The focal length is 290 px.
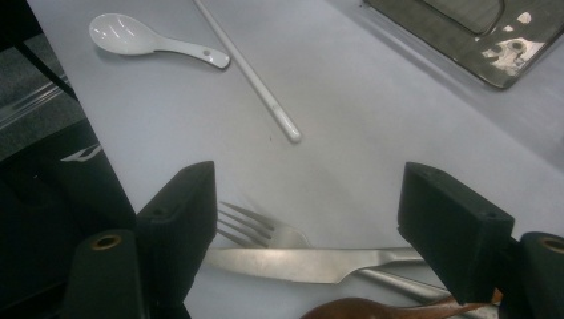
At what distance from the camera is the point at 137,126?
0.237 metres

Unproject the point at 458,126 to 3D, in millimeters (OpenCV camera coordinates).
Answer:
(129, -24, 210)

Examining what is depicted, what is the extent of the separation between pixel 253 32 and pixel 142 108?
0.121 meters

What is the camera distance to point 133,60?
0.883 ft

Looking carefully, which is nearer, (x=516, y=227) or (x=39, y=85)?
(x=516, y=227)

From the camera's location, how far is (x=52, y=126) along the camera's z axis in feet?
3.495

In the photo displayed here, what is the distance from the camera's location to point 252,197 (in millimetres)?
203

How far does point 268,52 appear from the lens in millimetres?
258

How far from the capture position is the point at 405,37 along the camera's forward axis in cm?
24.9

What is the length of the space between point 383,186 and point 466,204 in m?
0.127

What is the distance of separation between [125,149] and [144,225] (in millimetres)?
191

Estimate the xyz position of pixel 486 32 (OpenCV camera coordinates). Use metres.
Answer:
(0.139, -0.087, 0.195)

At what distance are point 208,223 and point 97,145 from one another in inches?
12.36

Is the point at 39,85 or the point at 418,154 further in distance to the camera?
the point at 39,85

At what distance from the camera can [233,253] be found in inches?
6.87

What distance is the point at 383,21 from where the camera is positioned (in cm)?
25.9
